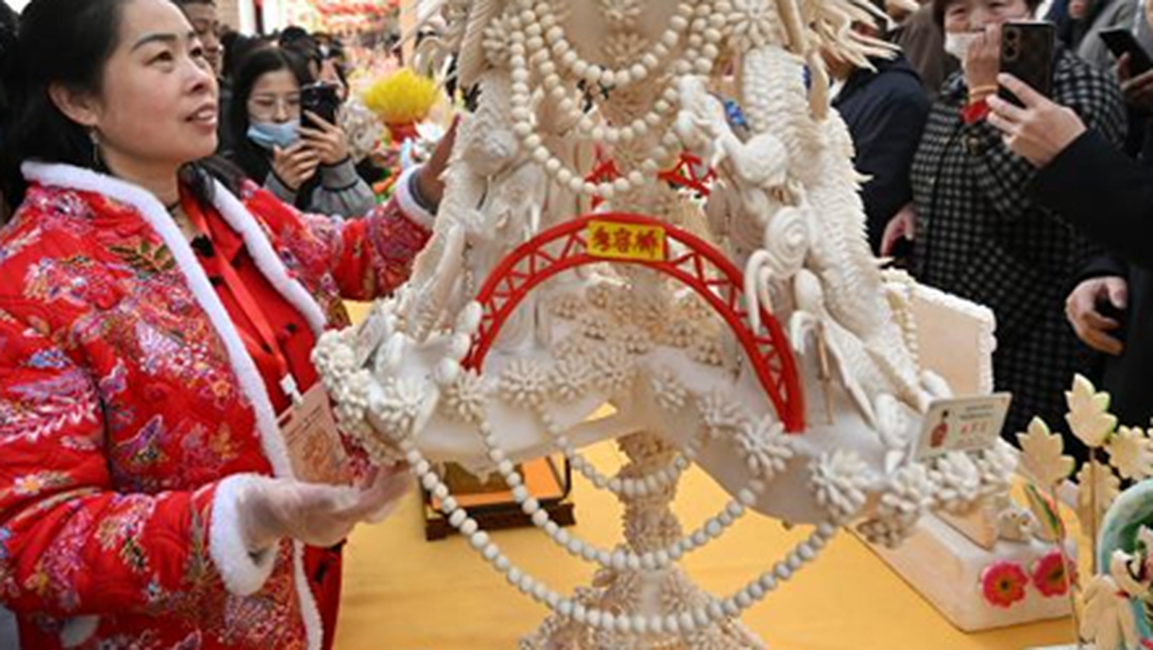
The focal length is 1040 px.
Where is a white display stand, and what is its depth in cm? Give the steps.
Location: (963, 575)
Endpoints: (862, 539), (1068, 614)
Apparent span = √((1068 - 862)² + (614 - 539)²) = 219 px
Actual span ≈ 22.2 cm
Distance from the camera = focal length × actual span / apparent span = 1040 × 22.2 / 219 = 105.4 cm
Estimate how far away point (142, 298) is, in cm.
89.8
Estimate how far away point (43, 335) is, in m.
0.85
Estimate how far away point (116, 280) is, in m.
0.90
